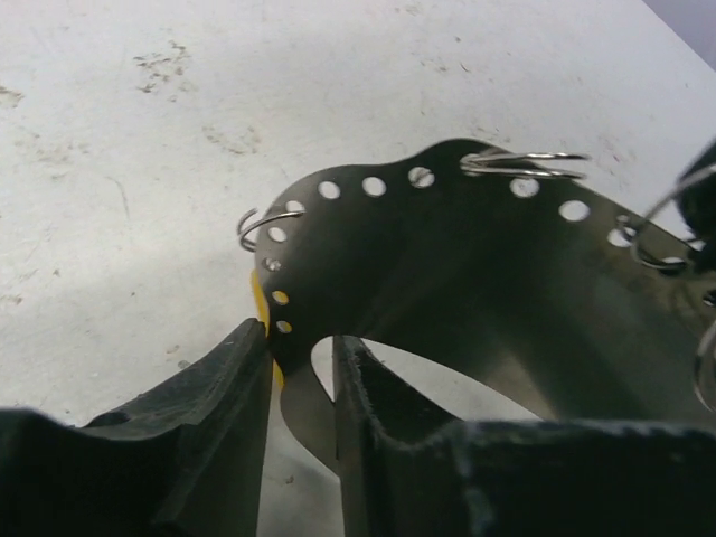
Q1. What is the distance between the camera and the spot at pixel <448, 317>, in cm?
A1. approximately 11.9 centimeters

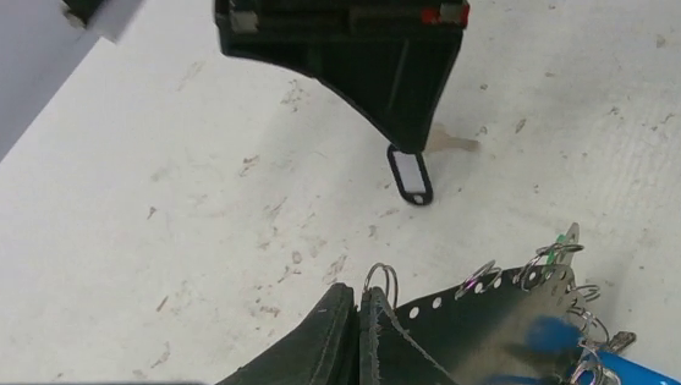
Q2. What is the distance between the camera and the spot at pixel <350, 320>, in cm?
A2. approximately 11.6 centimeters

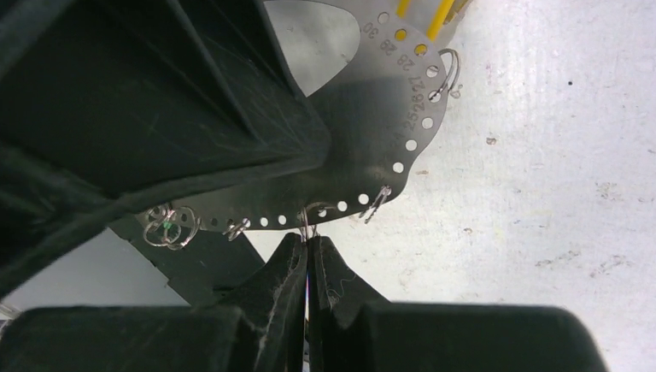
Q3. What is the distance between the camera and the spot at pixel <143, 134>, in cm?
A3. approximately 7.0 centimeters

